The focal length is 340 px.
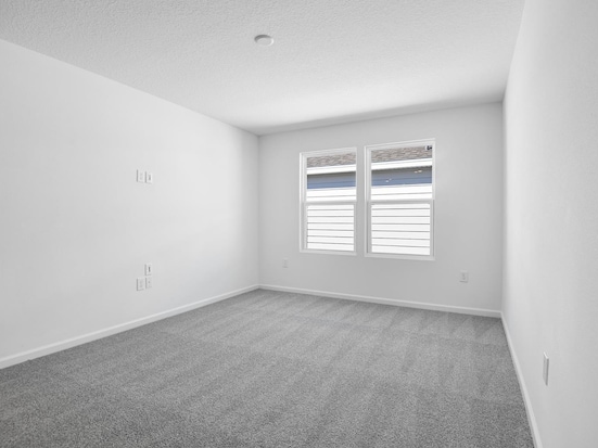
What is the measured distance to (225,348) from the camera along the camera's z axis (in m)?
2.86

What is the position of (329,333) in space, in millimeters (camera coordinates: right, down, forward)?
(292, 1052, 3233)

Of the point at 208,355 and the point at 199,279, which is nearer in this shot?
the point at 208,355

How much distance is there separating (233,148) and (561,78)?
13.1 feet

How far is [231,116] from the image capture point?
4.29 metres

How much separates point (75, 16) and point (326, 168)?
10.8 feet

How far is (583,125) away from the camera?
1055 mm

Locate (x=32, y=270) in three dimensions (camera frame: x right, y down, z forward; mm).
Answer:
(-2088, 364, 2634)

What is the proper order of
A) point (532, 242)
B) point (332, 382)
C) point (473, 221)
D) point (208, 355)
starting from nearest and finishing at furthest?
point (532, 242) → point (332, 382) → point (208, 355) → point (473, 221)

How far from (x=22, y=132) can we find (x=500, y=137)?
14.8 feet

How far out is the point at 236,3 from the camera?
80.6 inches

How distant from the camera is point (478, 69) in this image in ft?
9.63

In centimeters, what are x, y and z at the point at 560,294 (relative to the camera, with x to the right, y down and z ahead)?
(100, 27, 128)

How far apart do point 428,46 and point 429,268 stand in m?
2.52

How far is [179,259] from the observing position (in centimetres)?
393

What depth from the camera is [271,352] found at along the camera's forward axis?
110 inches

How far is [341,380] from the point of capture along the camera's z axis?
2.30 m

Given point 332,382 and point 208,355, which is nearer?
point 332,382

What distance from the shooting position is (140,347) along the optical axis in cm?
289

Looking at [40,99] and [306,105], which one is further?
[306,105]

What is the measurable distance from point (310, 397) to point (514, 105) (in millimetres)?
2601

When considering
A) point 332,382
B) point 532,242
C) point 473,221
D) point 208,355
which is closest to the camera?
point 532,242

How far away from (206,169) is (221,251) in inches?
43.3
